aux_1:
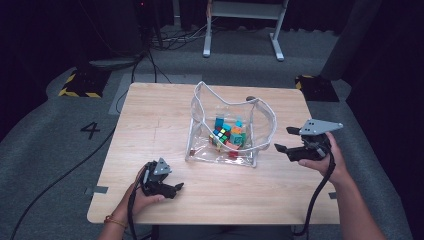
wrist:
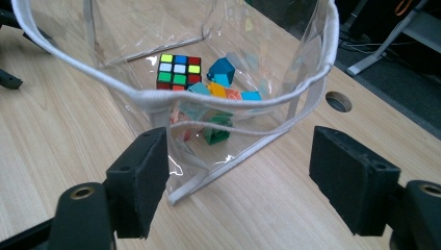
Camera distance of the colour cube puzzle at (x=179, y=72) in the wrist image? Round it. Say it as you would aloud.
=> Eleven inches.
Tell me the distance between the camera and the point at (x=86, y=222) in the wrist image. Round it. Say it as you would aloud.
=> Two inches.
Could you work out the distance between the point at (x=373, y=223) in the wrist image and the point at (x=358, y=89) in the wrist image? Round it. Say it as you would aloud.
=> Seventeen inches.
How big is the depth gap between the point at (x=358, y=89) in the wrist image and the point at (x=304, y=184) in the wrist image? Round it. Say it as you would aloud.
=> Five inches.
